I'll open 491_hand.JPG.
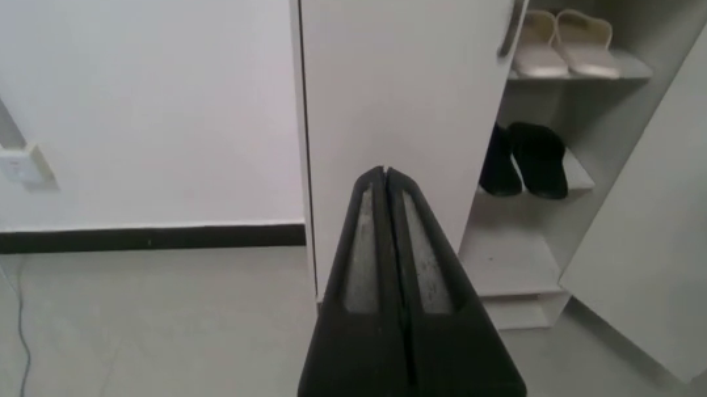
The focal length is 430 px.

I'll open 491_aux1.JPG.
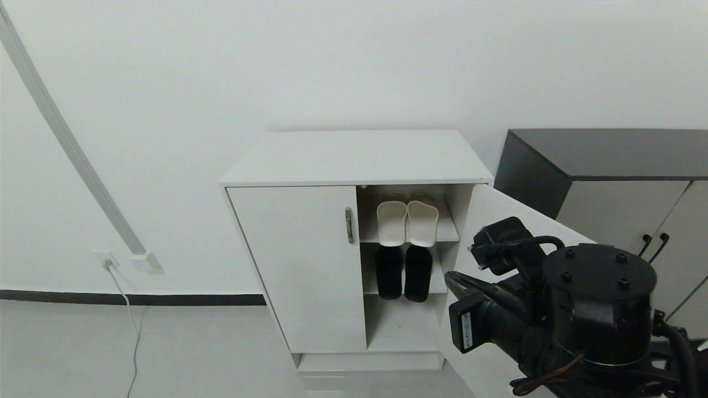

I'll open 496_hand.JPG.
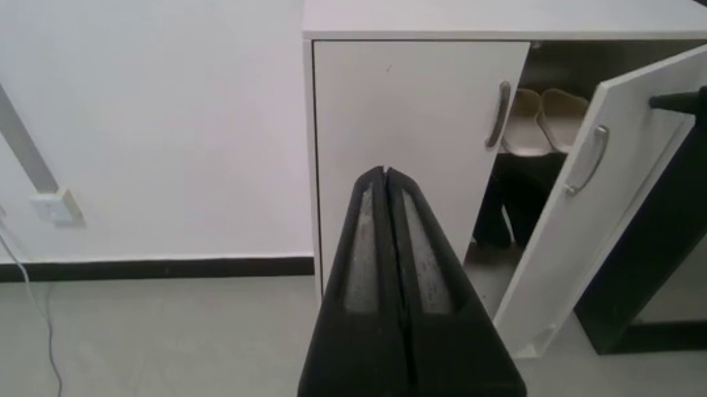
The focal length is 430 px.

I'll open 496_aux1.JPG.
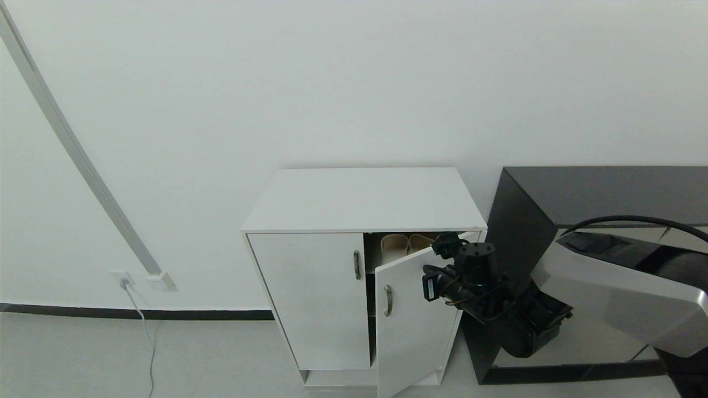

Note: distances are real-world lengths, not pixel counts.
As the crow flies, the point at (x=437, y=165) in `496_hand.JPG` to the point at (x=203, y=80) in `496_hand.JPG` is 519 millimeters.
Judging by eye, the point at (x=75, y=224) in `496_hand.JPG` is 1120 millimeters from the camera.
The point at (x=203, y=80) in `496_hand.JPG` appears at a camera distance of 875 millimeters.
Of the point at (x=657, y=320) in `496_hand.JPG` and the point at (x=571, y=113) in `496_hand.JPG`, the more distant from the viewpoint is the point at (x=657, y=320) in `496_hand.JPG`.
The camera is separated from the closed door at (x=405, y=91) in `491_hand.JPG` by 585 millimeters.
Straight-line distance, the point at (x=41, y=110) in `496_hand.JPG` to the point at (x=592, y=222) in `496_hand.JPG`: 1101 millimeters.
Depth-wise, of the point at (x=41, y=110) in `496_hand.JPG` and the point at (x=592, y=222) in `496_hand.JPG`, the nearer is the point at (x=592, y=222) in `496_hand.JPG`.
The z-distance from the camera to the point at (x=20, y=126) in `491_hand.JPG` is 917 millimeters.
